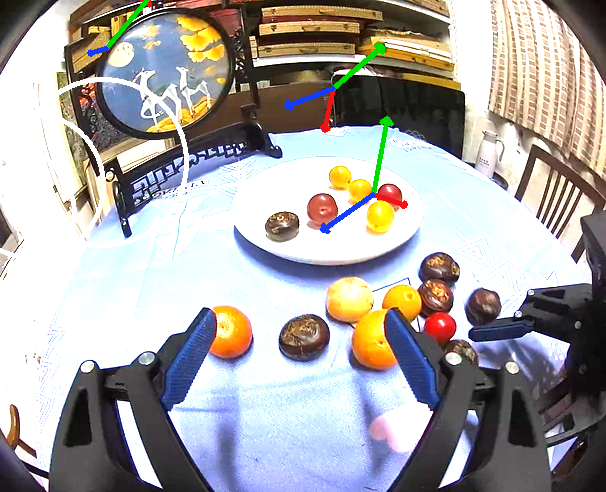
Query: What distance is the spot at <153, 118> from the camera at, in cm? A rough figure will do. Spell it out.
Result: thirty-three centimetres
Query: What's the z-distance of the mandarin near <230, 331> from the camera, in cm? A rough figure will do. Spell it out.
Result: seventeen centimetres
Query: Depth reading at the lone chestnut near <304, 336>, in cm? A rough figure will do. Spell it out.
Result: seventeen centimetres
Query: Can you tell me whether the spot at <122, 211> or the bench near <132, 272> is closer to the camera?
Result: the bench near <132, 272>
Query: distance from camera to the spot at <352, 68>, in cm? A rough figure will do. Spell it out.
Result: one hundred one centimetres
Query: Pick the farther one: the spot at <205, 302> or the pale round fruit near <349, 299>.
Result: the spot at <205, 302>
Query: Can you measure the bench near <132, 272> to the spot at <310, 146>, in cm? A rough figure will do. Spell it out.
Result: forty-eight centimetres
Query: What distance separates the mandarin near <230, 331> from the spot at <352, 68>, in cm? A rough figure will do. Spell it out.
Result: one hundred forty-two centimetres
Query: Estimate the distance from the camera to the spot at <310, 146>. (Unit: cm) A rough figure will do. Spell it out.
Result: fifty-five centimetres
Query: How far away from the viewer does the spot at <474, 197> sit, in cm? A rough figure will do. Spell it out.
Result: thirty-three centimetres
